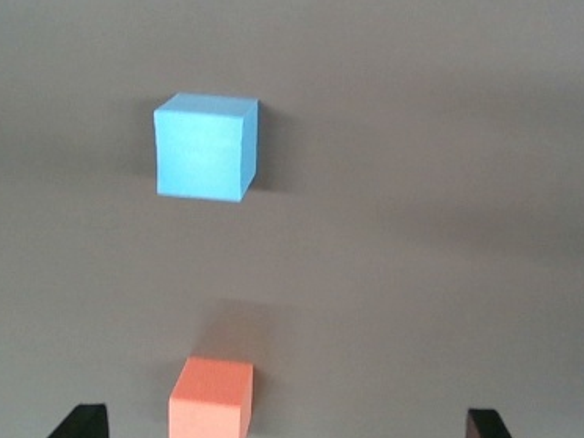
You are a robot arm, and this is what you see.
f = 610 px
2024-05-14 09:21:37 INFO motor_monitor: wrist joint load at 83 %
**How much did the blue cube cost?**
Can't tell from the photo.

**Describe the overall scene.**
Two blocks, one light blue and one orange, sit apart on a plain grey surface with soft shadows around them. Two dark gripper tips show at the bottom edge of the view, one on the left and one on the right.

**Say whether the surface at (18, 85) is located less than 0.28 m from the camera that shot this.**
no

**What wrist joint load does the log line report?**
The log line reports a wrist joint load of 83 %.

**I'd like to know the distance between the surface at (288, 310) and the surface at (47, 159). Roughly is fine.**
0.23 m

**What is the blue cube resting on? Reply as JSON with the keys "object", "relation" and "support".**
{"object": "blue cube", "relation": "on", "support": "plain grey surface"}

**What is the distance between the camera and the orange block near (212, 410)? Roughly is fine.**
0.51 m

